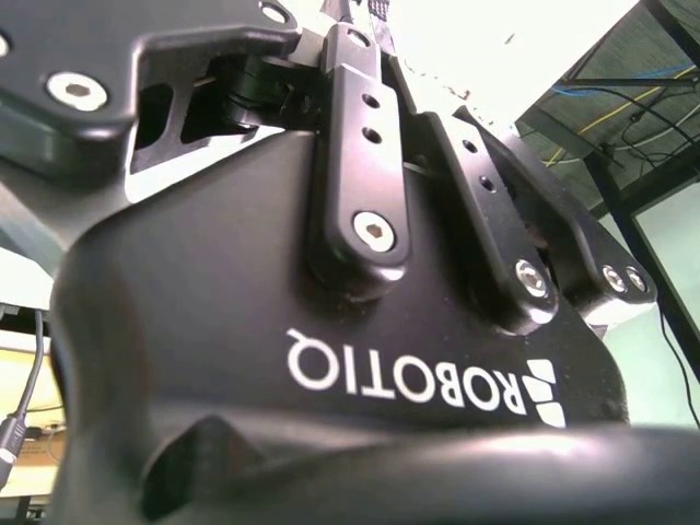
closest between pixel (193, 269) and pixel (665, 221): pixel (193, 269)
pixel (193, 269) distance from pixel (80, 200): 1.1 inches
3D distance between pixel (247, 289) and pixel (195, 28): 2.4 inches
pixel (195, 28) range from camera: 3.6 inches
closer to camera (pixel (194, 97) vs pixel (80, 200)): pixel (80, 200)
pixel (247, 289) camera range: 2.6 inches
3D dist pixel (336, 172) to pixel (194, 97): 2.4 inches
